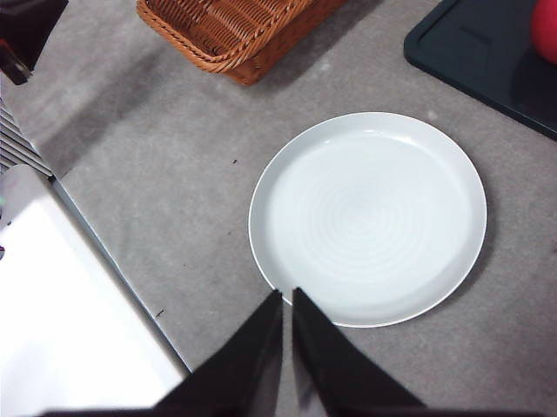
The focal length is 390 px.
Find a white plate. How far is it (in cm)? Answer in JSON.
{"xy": [368, 212], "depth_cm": 32.6}
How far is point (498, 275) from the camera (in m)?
0.282
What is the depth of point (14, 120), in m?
0.526
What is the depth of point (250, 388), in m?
0.072
